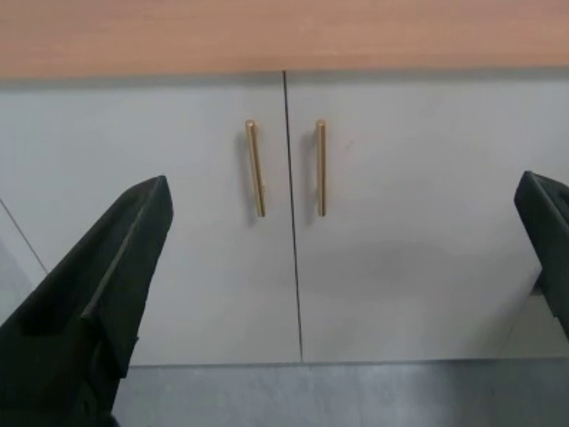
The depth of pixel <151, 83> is fifty-two centimetres.
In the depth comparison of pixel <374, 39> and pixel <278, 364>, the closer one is pixel <374, 39>.
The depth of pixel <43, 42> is fifty-four centimetres.
